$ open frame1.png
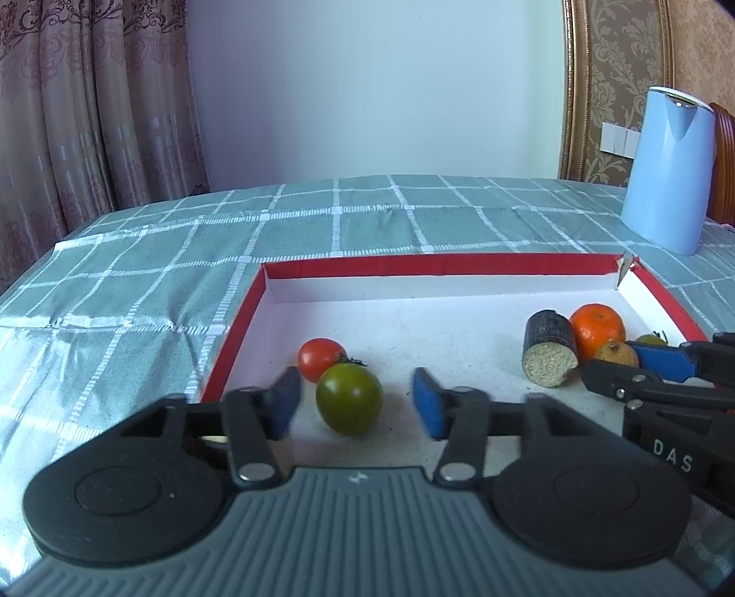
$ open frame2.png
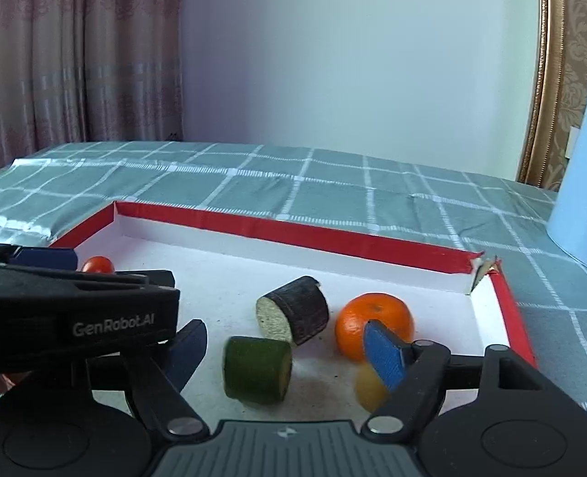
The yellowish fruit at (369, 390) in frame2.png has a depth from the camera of 15.6 cm.
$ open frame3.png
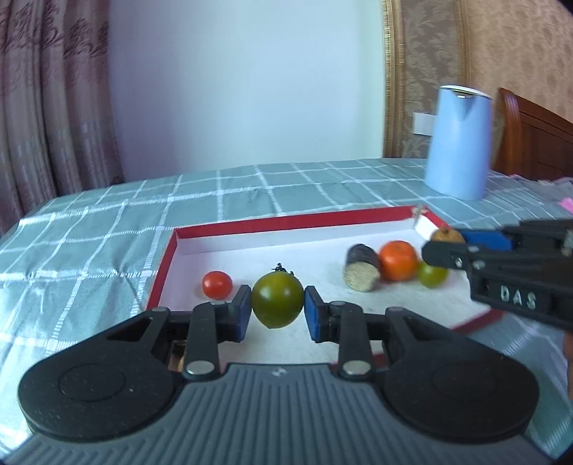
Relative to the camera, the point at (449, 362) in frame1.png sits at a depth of 20.0 cm.
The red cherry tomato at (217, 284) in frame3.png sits 22.6 cm from the camera.
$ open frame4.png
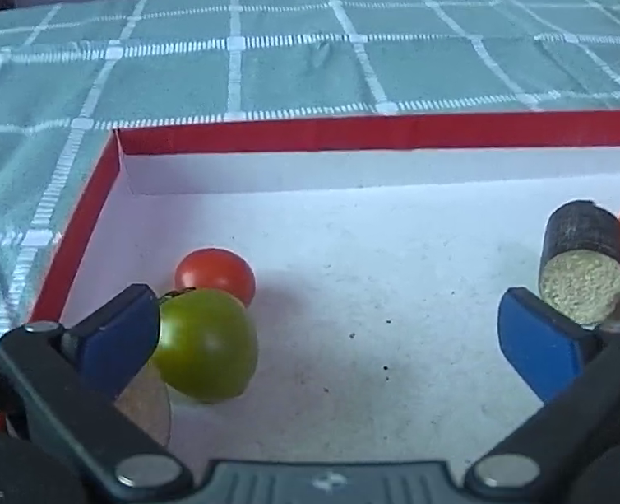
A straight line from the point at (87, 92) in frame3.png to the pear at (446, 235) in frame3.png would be 131.1 cm long.
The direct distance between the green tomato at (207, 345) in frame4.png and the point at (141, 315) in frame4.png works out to 4.6 cm.
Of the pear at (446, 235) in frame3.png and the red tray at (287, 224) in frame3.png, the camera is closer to the pear.
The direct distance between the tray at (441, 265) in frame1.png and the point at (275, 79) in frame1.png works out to 102.0 cm.
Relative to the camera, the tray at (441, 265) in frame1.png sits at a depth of 24.8 cm.
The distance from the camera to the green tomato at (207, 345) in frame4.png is 17.5 cm.
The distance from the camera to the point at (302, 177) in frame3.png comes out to 54.7 cm.
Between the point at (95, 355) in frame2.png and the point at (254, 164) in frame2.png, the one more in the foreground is the point at (95, 355) in frame2.png.
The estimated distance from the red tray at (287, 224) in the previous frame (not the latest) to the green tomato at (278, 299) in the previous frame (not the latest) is 17.4 cm.
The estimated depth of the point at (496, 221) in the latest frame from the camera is 26.1 cm.
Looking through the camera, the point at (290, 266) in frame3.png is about 27.7 cm away.
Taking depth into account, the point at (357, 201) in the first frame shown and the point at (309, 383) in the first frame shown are 31.6 cm apart.
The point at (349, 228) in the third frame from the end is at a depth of 32.8 cm.
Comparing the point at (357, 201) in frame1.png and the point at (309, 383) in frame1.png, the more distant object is the point at (357, 201) in frame1.png.
